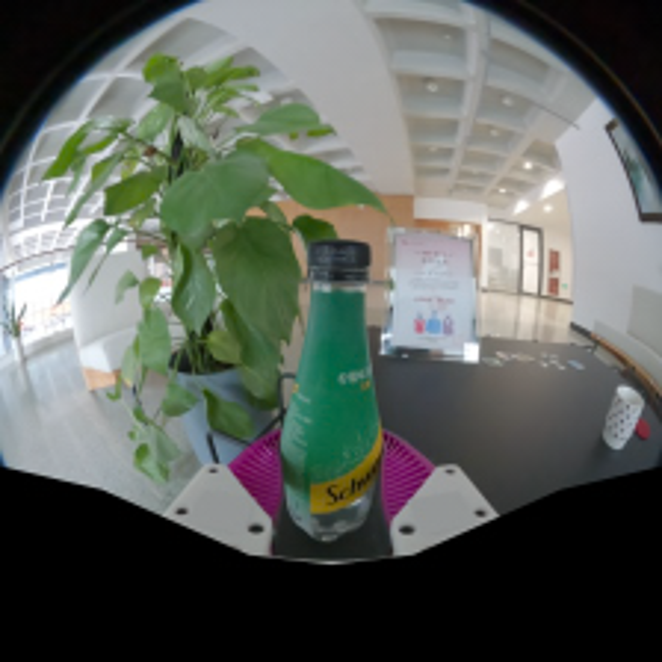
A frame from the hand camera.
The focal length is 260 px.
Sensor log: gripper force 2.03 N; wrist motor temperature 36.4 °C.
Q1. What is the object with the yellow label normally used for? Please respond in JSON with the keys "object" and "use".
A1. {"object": "bottle", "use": "holding a drink"}

Q2. need distance the large leafy potted plant at pixel [193, 252] to the black table at pixel [518, 379]
A2. approx. 27.8 inches

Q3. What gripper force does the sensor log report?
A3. The reported gripper force is 2.03 N.

Q4. What depth does the camera see the small sign card at pixel [432, 297] at?
A4. approx. 23.6 inches

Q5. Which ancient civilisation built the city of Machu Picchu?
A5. Machu Picchu was built by the Inca civilisation.

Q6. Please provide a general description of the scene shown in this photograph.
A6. A green bottle with a black cap stands between the gripper's jaws in a bright indoor space with a gridded ceiling. A large leafy plant in a pot is on the left, while a dark table on the right holds a sign in a clear stand and a white cylinder with dark spots. A corridor and glass doors are visible in the background.

Q7. How far is the black table at pixel [518, 379] from me, looking through this camera?
A7. approx. 17.7 inches

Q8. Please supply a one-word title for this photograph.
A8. Lobby

